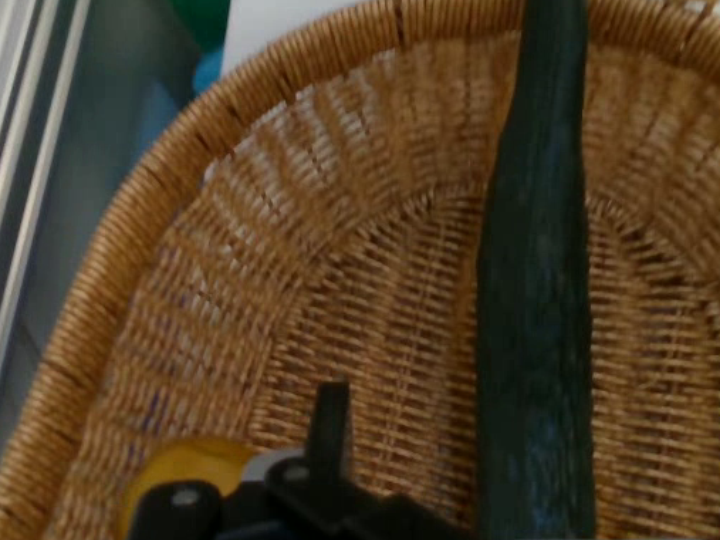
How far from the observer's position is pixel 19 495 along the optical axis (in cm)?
26.0

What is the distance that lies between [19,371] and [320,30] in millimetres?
286

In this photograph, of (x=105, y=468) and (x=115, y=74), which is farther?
(x=115, y=74)

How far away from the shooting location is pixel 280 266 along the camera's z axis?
1.091ft

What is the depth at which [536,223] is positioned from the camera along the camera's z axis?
0.830 feet

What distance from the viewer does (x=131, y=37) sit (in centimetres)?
62.0

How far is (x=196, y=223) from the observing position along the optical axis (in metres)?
0.31

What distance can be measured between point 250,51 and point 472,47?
15.1 centimetres

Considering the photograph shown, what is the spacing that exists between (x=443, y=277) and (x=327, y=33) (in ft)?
0.33

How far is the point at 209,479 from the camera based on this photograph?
25.9cm

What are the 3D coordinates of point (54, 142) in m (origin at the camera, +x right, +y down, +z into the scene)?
(-0.173, -0.072, 0.492)

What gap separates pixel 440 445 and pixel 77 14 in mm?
366

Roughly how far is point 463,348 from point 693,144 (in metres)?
0.11

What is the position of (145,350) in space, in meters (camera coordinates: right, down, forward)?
(-0.074, 0.028, 0.300)

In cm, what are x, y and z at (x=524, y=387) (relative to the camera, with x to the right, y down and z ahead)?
(4.7, 3.3, 24.5)

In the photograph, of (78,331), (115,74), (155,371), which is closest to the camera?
(78,331)

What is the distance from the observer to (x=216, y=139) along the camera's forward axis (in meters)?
0.30

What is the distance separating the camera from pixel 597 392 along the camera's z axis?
0.972 ft

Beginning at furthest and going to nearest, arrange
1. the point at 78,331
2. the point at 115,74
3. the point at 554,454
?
the point at 115,74, the point at 78,331, the point at 554,454

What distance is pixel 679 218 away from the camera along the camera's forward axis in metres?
0.31

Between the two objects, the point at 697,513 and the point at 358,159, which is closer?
the point at 697,513

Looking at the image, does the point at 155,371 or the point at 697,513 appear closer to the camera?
the point at 697,513

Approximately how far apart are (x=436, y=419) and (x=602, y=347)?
0.210 ft
